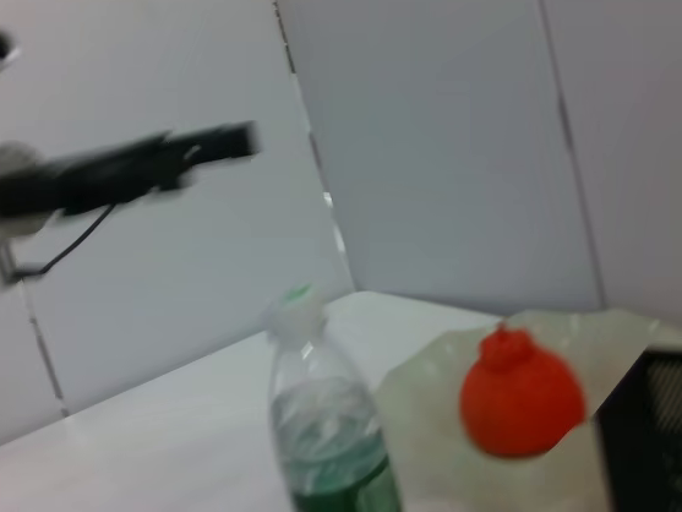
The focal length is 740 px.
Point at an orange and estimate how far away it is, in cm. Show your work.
Pixel: (519, 397)
Opposite edges: (468, 435), (560, 357)
Size in pixels = √((560 - 468)² + (435 - 357)²) = 121 px
Actual size ≈ 8.2 cm
Distance from the camera = focal length · actual size / size in pixels = 740 · 8.2 / 121 = 50.1 cm
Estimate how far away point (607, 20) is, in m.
0.57
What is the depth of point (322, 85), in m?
0.93
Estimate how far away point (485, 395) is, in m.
0.51
